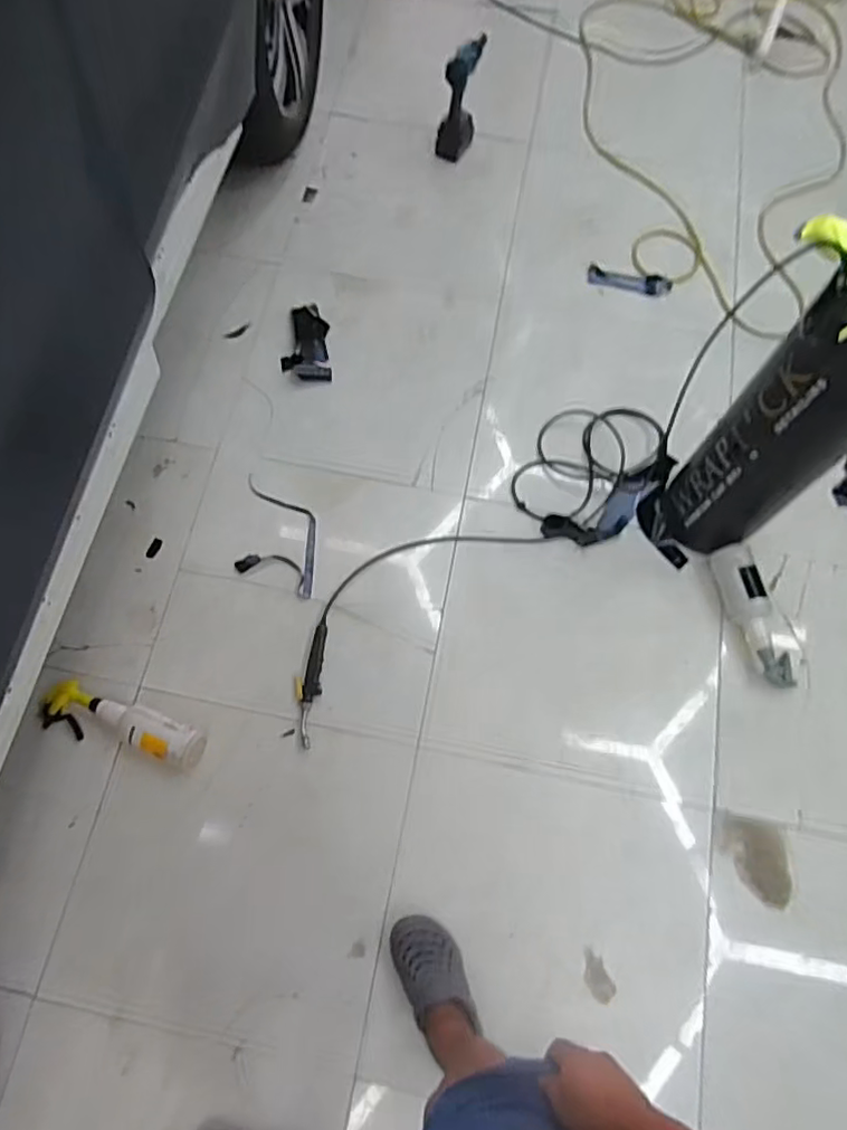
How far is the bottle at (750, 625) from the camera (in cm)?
142.0
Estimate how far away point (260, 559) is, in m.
1.520
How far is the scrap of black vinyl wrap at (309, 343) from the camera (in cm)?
170.3
